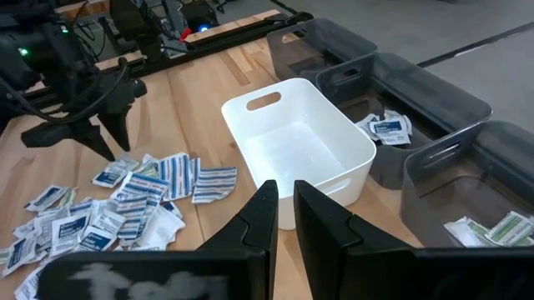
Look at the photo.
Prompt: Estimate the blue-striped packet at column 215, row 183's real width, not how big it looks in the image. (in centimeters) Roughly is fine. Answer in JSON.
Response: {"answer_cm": 6}

